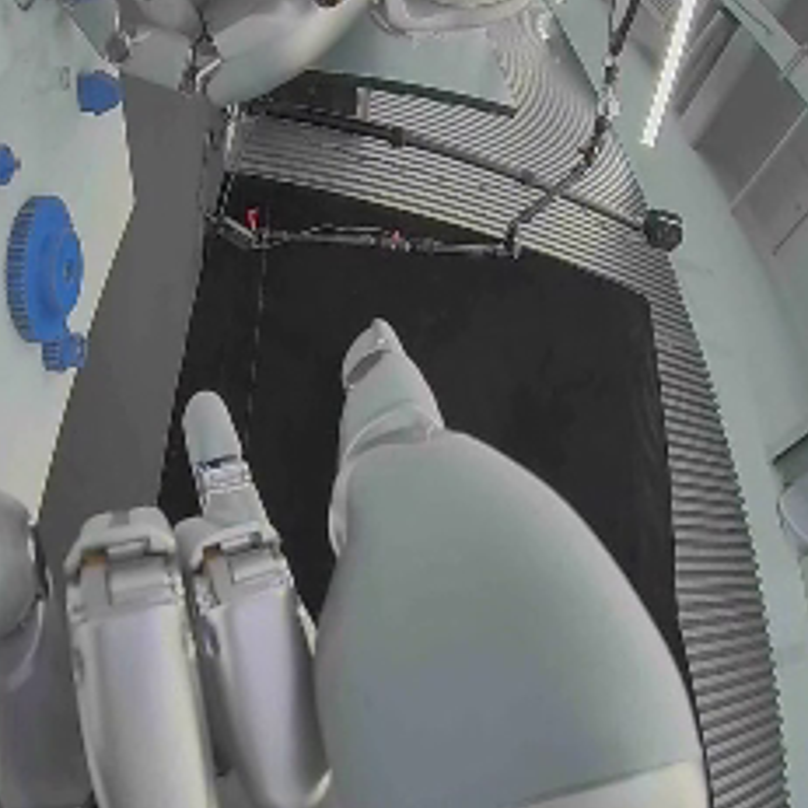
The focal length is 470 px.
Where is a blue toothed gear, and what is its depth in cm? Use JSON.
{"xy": [43, 257], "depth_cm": 19.1}
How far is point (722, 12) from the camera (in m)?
2.239
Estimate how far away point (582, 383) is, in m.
1.149
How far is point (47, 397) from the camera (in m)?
0.236
